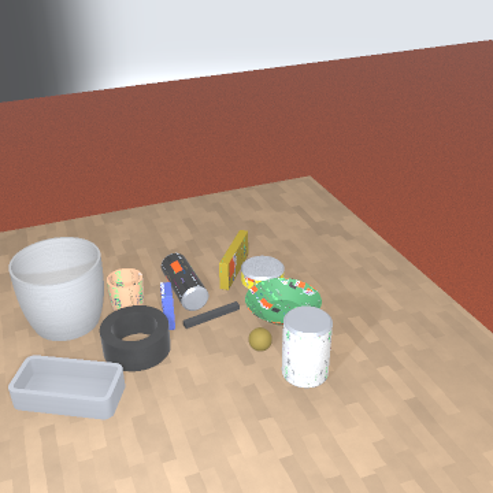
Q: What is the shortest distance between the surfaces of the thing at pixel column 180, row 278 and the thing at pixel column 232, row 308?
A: 2cm
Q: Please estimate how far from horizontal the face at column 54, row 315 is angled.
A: 84 degrees
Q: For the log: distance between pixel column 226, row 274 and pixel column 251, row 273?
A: 5cm
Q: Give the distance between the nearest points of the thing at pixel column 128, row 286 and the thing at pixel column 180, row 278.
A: 6cm
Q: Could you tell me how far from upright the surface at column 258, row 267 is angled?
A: 90 degrees
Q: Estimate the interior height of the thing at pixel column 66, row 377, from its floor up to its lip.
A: 3cm
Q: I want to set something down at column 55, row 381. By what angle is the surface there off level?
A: 2 degrees
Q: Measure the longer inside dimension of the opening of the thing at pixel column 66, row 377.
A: 15cm
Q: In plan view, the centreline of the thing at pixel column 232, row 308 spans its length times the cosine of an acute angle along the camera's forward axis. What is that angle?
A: 59 degrees
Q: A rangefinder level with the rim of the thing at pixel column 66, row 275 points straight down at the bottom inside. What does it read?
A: 13cm
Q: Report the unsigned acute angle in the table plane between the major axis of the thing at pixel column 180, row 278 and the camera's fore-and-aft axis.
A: 24 degrees
